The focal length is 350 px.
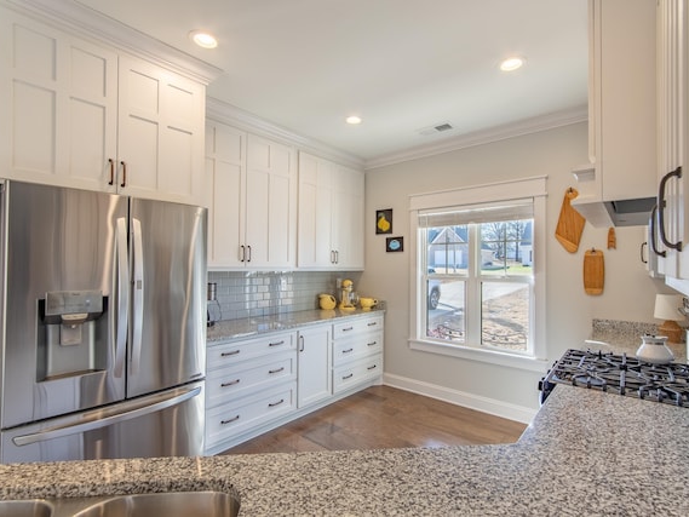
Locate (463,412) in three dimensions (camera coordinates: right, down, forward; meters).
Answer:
(1.13, 1.46, 3.30)

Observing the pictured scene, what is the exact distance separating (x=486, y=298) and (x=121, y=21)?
11.2ft

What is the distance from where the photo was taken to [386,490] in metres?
0.66

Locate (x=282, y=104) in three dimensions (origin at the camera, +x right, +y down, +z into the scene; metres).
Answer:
(-0.49, -1.23, 2.85)

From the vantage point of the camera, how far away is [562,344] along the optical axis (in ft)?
9.59

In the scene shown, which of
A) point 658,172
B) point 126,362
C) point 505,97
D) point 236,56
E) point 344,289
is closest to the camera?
point 658,172

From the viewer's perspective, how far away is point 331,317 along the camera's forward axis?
344 cm

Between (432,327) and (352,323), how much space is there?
2.89ft

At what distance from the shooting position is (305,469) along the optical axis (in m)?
0.75

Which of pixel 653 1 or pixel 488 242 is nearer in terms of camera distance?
pixel 653 1

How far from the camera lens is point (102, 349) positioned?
69.5 inches

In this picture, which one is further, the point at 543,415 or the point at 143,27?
the point at 143,27

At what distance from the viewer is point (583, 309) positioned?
281 cm

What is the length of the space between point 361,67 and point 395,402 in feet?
9.82

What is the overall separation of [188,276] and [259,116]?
5.54 ft

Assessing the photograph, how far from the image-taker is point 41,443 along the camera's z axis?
5.18ft

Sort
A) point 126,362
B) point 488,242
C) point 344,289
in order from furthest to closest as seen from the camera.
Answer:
1. point 344,289
2. point 488,242
3. point 126,362

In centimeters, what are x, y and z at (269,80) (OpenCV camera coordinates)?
(-52, -124, 248)

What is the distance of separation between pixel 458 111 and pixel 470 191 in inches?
32.6

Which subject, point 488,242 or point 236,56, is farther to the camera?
point 488,242

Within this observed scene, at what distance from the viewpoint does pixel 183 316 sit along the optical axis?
206 cm

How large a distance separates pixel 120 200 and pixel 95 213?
5.3 inches

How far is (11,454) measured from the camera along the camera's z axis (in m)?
1.54
